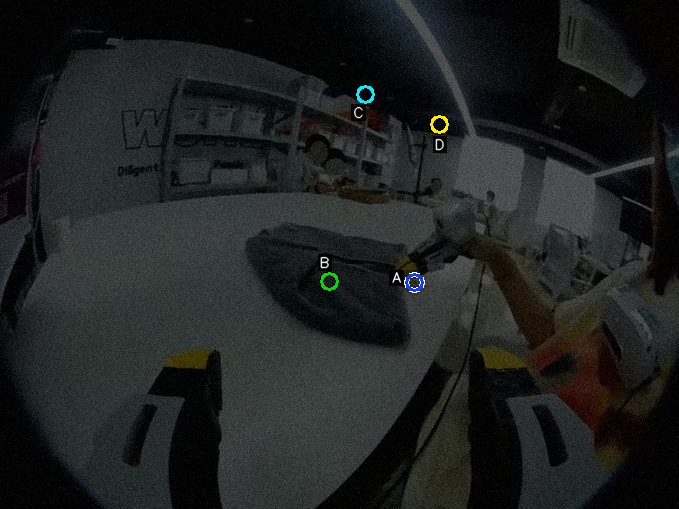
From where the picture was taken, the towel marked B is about 0.349 meters away.
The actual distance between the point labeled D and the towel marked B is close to 6.112 meters.
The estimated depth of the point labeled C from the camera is 3.663 meters.
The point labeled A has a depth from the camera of 0.415 meters.
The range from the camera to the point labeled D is 4.756 meters.
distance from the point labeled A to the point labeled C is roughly 4.597 meters
